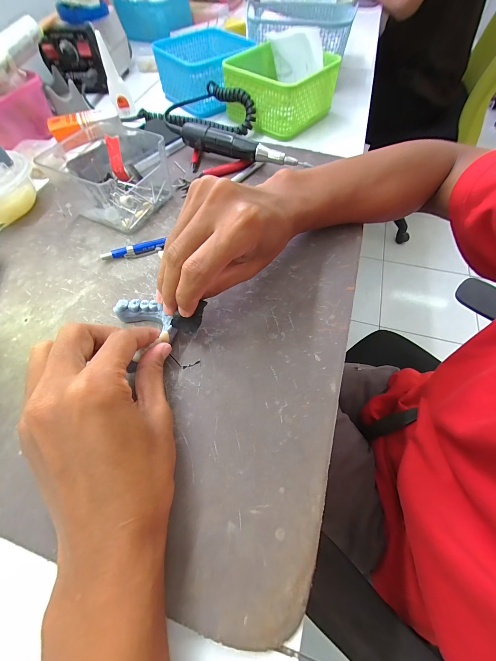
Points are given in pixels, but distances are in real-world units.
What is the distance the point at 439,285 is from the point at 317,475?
4.391 feet

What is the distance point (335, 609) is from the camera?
27.5 centimetres

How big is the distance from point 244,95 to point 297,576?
519mm

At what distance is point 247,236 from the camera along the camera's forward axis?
0.161 metres

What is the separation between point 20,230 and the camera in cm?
29.1

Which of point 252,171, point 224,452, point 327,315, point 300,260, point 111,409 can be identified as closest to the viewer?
point 111,409

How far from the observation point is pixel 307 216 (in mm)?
228

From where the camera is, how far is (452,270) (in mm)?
1189

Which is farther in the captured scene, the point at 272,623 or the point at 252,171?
the point at 252,171

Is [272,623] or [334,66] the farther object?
[334,66]

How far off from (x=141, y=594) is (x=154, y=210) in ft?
1.062

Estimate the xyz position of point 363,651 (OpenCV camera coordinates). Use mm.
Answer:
(116, 322, 257)

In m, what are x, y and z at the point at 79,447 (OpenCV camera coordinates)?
(-0.080, 0.056, 0.121)

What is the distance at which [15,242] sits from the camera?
28.1cm

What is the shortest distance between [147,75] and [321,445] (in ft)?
2.322

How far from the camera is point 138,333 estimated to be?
17.1 cm

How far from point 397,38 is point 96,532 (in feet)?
3.812

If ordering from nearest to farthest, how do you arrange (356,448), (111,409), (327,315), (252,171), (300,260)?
(111,409)
(327,315)
(300,260)
(252,171)
(356,448)

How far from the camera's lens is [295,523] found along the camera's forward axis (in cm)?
15.9

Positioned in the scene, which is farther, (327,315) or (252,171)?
(252,171)

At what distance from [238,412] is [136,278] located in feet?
0.549

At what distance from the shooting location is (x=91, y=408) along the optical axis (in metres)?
0.122

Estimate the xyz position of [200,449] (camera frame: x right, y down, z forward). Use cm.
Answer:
(-3.4, 8.4, 18.0)
